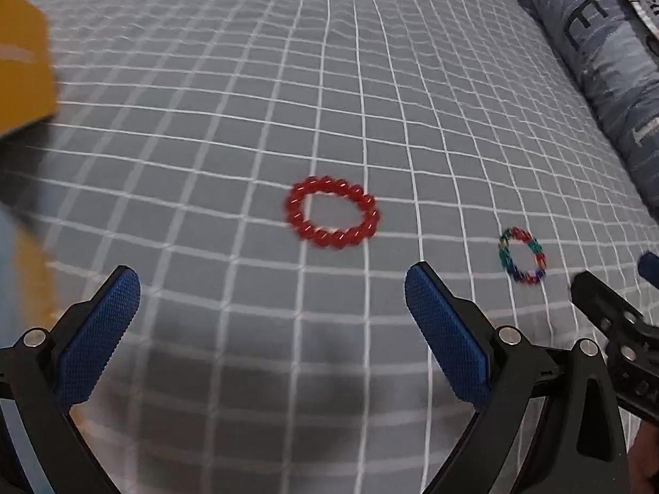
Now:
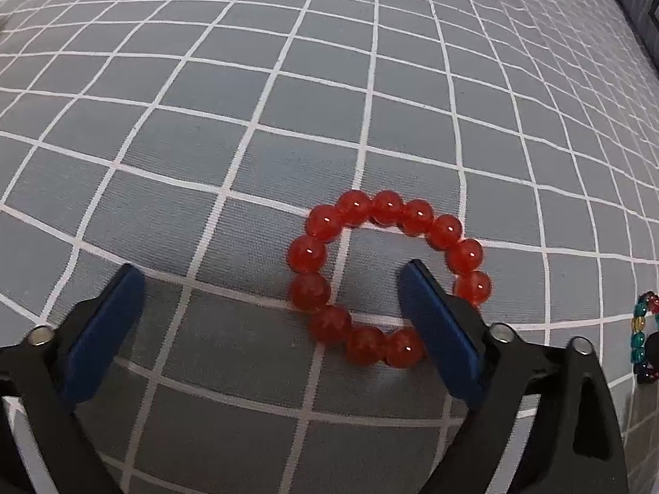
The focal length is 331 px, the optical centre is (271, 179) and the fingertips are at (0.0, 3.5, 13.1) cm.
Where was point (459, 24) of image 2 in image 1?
[376, 79]
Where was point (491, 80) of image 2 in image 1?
[393, 116]
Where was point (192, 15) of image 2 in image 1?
[211, 85]
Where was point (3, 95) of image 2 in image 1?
[88, 131]
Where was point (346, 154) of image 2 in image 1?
[301, 165]
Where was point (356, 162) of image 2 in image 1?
[309, 170]
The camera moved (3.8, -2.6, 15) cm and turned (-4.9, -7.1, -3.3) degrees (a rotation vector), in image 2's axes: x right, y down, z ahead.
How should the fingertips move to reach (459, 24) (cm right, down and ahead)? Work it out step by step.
In image 1: (376, 79)
Lens distortion: too large to triangulate
Depth ≈ 21.6 cm
Right of the camera ≈ 15.3 cm
Down from the camera ≈ -12.6 cm
From the fingertips = (right, down, depth) - fingertips = (15.3, -12.6, 21.6) - (0.0, 3.5, 13.1) = (15.3, -16.1, 8.5) cm
Between the fingers? no
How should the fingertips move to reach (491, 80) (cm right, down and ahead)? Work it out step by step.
In image 1: (393, 116)
Lens distortion: too large to triangulate
Depth ≈ 17.8 cm
Right of the camera ≈ 14.7 cm
Down from the camera ≈ -6.7 cm
From the fingertips = (right, down, depth) - fingertips = (14.7, -6.7, 17.8) - (0.0, 3.5, 13.1) = (14.7, -10.2, 4.7) cm
Between the fingers? no
